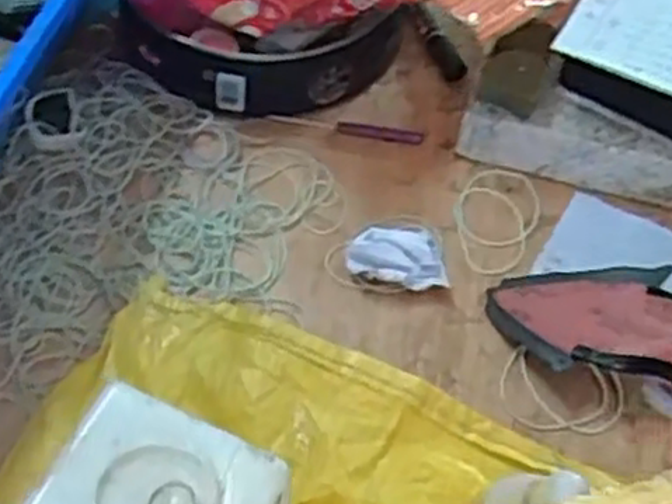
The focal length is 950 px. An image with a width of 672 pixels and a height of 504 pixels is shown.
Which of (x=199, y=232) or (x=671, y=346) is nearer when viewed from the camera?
(x=671, y=346)

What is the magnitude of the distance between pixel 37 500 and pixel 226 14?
449 millimetres

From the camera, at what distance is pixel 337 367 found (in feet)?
2.085

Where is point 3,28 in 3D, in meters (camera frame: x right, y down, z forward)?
(-0.235, -0.158, 0.652)

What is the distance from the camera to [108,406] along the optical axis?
20.01 inches

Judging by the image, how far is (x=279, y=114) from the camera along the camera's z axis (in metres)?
0.807

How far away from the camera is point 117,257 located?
0.712 meters

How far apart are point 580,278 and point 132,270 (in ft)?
1.078

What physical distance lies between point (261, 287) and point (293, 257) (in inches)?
1.30

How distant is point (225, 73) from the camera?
77.2cm

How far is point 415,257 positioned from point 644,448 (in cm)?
19.8

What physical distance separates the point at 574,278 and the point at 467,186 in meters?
0.120

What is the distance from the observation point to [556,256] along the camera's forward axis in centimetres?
74.1

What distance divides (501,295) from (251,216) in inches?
7.80

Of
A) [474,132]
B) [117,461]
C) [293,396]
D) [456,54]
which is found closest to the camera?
[117,461]

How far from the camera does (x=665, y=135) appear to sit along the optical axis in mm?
743

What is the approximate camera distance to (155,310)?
0.673 meters

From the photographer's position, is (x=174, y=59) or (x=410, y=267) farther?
(x=174, y=59)

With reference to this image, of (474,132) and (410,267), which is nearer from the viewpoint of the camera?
(410,267)

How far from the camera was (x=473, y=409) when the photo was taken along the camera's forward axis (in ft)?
2.115

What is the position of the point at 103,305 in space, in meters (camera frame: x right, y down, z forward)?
(-0.170, 0.039, 0.686)

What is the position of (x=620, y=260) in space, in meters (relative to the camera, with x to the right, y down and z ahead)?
(0.215, 0.006, 0.745)

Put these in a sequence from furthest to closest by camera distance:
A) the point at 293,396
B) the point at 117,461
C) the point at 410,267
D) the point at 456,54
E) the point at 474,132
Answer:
the point at 456,54 → the point at 474,132 → the point at 410,267 → the point at 293,396 → the point at 117,461
